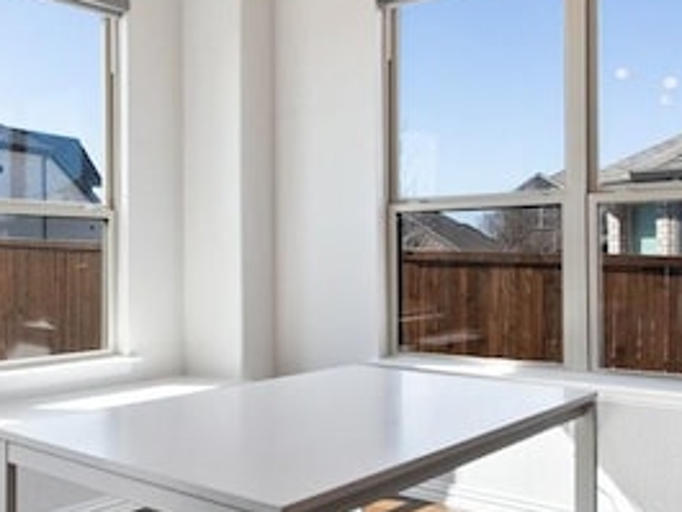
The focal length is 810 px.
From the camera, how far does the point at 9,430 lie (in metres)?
1.63

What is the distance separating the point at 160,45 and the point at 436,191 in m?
1.62

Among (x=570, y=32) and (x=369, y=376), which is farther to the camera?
(x=570, y=32)

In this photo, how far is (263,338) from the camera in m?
4.20

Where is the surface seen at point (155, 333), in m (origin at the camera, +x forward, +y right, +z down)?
(4.12, -0.98, 0.40)

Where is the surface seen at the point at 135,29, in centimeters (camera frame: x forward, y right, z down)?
(403, -106, -115)

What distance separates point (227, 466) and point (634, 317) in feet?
7.79

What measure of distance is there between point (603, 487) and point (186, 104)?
2699mm

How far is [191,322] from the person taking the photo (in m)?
4.24

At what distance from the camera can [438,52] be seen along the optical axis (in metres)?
3.87

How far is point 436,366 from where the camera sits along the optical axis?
3.79 metres

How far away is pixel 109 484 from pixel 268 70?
3114mm

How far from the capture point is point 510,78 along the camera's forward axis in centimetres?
369

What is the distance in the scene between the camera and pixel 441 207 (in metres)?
3.84

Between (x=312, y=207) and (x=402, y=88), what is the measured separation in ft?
2.39

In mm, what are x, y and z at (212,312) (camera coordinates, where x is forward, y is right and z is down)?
(4153, -683, 297)

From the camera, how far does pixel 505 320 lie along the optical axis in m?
3.71

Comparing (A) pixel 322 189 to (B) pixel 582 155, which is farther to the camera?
(A) pixel 322 189

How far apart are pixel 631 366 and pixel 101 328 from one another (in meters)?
2.43

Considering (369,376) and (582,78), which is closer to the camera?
(369,376)

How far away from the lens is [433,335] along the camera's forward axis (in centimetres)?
390

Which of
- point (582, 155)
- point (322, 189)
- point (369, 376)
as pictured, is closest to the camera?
point (369, 376)

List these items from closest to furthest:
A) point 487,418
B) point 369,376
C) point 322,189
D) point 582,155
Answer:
point 487,418
point 369,376
point 582,155
point 322,189
